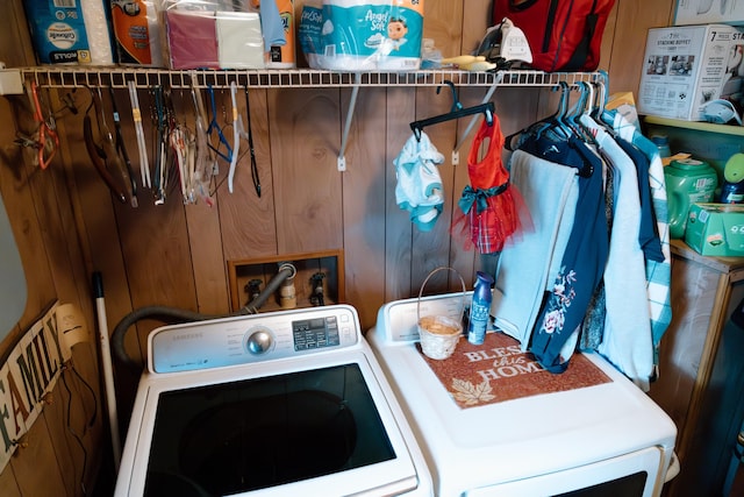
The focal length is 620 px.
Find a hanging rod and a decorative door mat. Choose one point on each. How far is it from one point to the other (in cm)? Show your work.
Hanging rod: at (290, 76), depth ≈ 182.2 cm
Decorative door mat: at (505, 373), depth ≈ 207.8 cm
Offset across the image ≈ 114.8 cm
Depth offset = 207.8 - 182.2 = 25.6 cm
Distance = √(offset across the image² + depth offset²) = √(114.8² + 25.6²) = 117.6 cm
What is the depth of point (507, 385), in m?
2.008
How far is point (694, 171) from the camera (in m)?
2.363
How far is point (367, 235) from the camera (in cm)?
242.7
